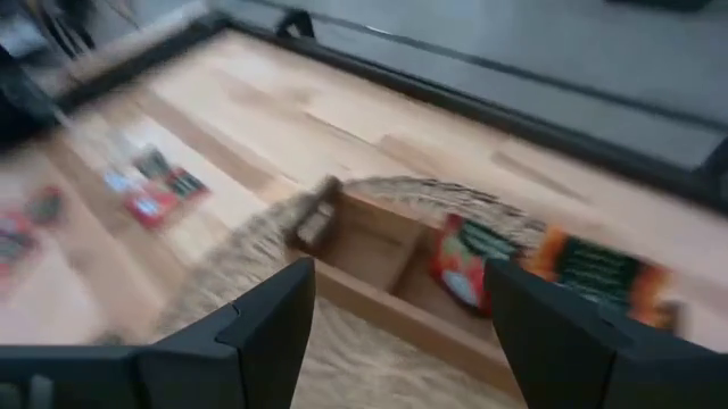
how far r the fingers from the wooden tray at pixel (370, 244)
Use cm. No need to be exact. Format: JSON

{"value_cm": 22}

